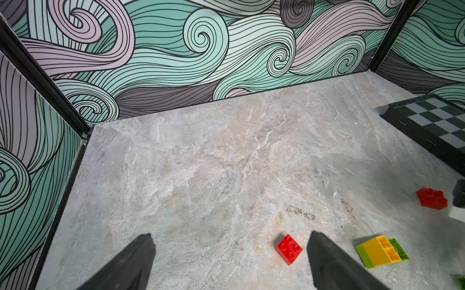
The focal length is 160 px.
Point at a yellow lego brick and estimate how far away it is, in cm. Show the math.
Pixel: (383, 255)
Edge pixels: (370, 258), (392, 246)
Apparent size = sqrt((392 - 370)**2 + (258 - 246)**2) = 25 px
Actual size ~ 3.9 cm
Depth = focal length * actual size / apparent size = 160 * 3.9 / 25 = 25.0 cm
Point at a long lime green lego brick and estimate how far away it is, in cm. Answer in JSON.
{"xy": [360, 250], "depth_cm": 28.9}
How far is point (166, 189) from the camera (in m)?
0.379
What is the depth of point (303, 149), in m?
0.445
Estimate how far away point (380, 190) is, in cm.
36.7
